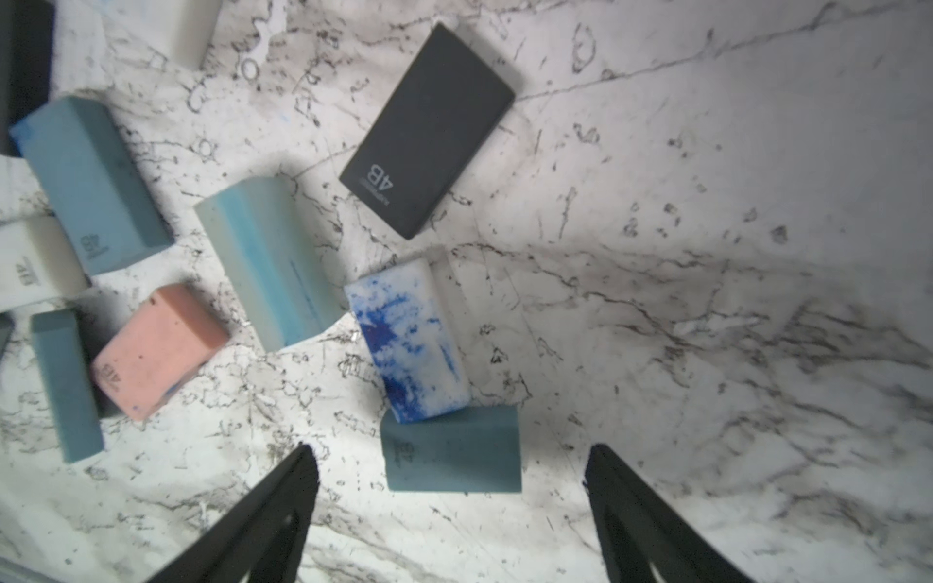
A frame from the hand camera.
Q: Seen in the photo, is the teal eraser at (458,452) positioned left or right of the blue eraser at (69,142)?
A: right
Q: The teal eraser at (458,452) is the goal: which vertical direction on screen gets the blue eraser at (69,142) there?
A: down
